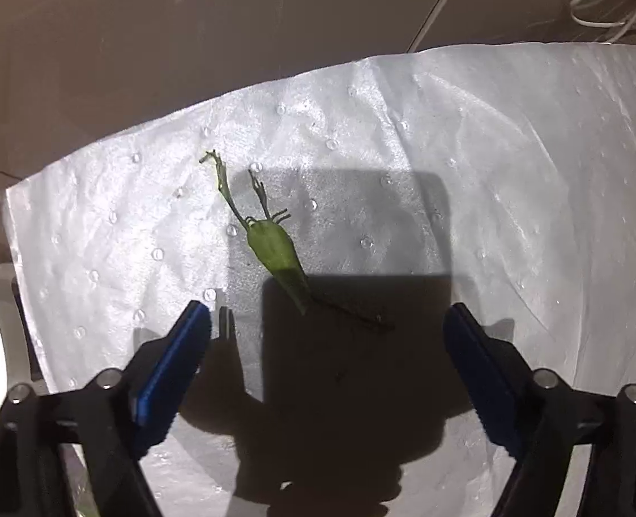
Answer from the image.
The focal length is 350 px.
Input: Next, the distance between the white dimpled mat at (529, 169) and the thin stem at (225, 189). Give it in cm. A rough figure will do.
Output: 15
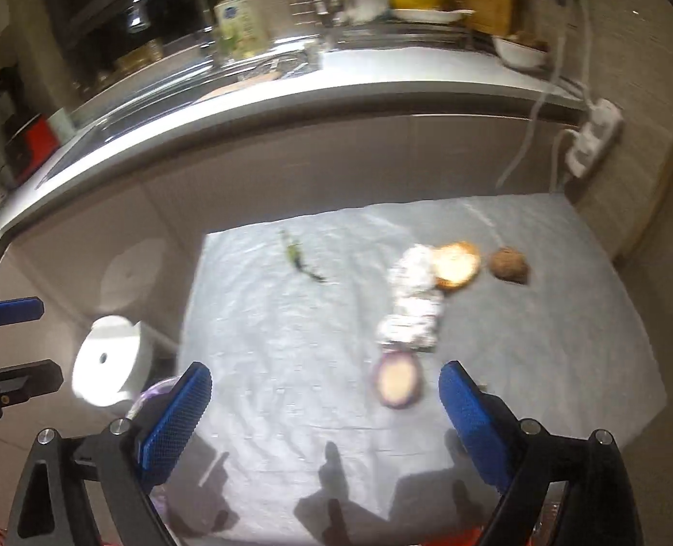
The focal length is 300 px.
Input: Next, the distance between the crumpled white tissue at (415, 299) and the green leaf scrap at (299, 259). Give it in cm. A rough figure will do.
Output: 16
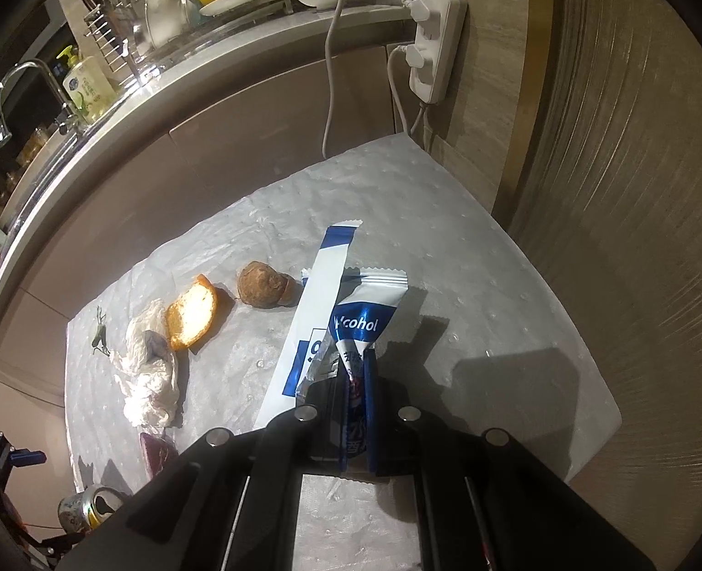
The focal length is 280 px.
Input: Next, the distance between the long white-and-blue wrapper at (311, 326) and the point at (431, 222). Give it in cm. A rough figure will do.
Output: 16
